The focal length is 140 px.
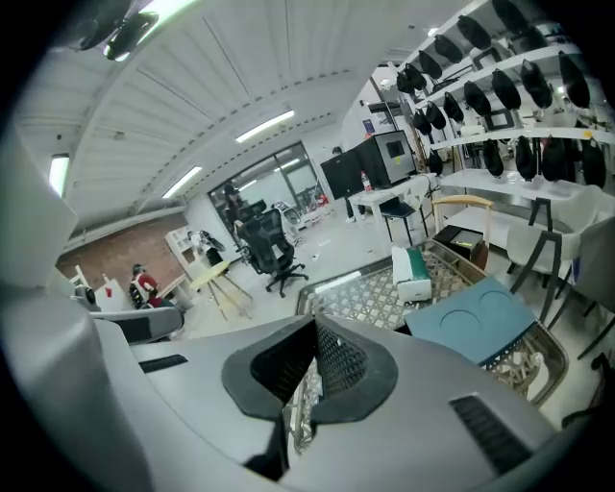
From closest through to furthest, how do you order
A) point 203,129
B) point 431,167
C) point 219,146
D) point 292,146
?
1. point 431,167
2. point 203,129
3. point 219,146
4. point 292,146

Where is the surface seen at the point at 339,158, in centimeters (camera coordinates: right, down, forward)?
(27.7, -92.4, 140.5)

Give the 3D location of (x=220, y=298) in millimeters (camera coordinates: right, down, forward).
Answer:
(-1834, 1058, 2488)

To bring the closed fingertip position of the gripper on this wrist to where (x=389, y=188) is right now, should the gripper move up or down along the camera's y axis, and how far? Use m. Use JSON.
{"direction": "up", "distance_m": 0.558}

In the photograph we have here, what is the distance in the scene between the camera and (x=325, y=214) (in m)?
4.176

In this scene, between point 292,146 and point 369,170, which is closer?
point 369,170

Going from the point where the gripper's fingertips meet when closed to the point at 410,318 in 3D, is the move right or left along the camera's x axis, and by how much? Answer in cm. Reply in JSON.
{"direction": "right", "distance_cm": 20.5}

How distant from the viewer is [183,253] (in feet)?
10.667

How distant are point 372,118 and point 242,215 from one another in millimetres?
4963

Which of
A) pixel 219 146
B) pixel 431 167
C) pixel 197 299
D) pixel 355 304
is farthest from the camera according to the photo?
pixel 197 299

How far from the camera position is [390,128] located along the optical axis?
3690mm

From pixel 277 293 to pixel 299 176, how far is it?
361.4cm

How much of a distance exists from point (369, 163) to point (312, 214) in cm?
307.9

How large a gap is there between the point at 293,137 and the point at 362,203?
146.45 inches

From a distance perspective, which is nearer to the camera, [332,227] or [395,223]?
[395,223]

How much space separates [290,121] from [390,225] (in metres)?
3.460

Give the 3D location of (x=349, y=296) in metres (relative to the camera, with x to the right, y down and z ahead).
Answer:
(0.126, 0.183, 0.492)

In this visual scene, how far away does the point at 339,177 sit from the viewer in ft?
4.962

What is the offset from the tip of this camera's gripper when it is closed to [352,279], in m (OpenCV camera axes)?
(0.160, 0.084, 0.453)

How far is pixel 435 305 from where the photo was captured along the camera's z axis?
0.237 m

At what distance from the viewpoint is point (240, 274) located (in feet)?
10.571

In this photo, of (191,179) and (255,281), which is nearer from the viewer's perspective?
(255,281)

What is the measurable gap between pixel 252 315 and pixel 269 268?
27.64 inches

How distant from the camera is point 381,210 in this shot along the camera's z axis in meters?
1.714

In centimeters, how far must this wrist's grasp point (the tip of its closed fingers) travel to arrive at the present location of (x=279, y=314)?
163.8

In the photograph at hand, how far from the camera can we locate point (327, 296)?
0.537 meters

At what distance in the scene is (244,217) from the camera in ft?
4.739
